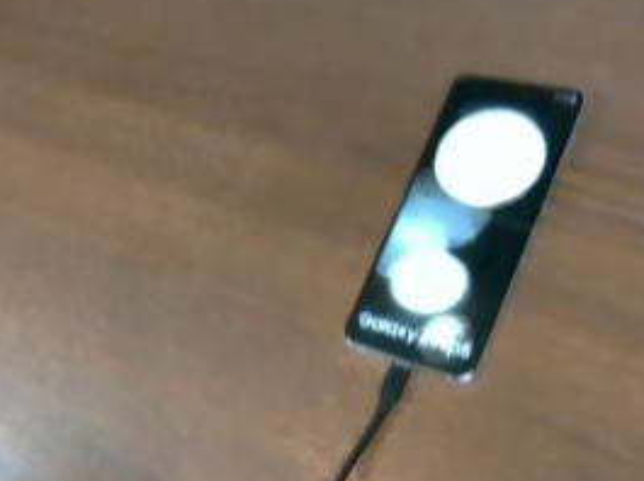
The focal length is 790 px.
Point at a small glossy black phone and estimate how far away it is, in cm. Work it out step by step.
Position in the image: (450, 253)
Edge pixels: (406, 193), (525, 243)
Apparent size = sqrt((525 - 406)**2 + (243 - 193)**2) = 129 px
Real size ~ 6.9 cm
Distance = focal length * real size / apparent size = 790 * 6.9 / 129 = 42.3 cm
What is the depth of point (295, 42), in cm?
49.3
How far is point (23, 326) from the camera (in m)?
0.49
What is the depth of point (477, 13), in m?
0.45
